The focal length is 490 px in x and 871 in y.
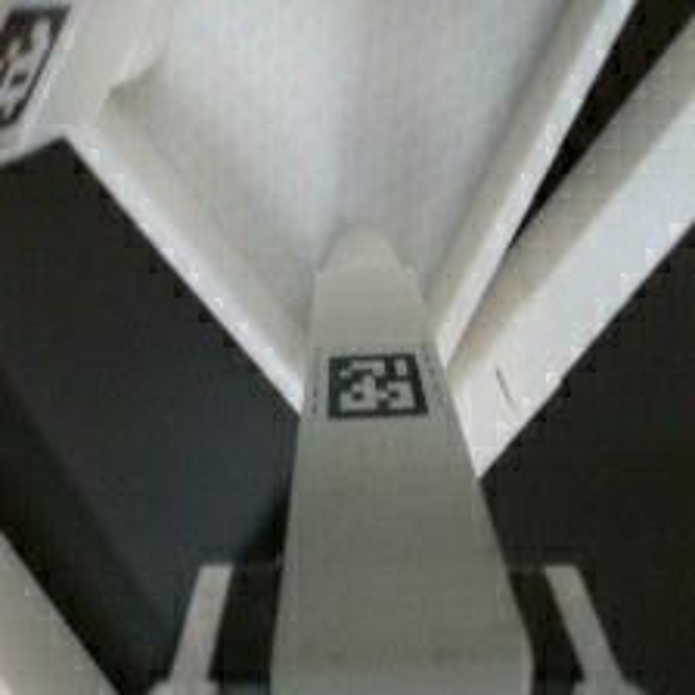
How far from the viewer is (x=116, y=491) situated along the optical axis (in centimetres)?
20.4

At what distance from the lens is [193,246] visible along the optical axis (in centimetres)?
16.0

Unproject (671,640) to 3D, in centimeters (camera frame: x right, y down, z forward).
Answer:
(14.4, 7.6, 22.1)

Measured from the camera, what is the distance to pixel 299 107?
0.17 meters

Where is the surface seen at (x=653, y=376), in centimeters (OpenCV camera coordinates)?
(11.9, 0.8, 19.5)

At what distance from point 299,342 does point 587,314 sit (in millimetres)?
98

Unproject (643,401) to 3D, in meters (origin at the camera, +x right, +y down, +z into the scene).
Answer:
(0.117, 0.014, 0.198)

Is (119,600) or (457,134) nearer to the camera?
(457,134)

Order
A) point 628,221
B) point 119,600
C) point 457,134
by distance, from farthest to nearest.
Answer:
point 119,600 > point 457,134 > point 628,221

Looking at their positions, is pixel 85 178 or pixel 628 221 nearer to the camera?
pixel 628 221

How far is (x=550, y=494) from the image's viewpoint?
206 mm

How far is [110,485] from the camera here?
204 mm

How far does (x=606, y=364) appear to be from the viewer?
194 mm

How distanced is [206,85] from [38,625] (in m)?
0.15

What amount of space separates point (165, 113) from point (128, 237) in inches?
1.21

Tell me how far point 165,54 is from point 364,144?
0.07 metres

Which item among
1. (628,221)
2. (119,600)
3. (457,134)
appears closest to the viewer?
(628,221)

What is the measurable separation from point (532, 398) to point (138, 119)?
5.81 inches

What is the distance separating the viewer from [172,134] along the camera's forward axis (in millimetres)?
176

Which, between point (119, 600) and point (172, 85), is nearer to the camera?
point (172, 85)

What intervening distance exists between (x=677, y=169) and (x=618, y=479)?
8.3 cm

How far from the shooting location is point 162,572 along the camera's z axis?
212mm

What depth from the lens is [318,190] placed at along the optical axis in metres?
0.18
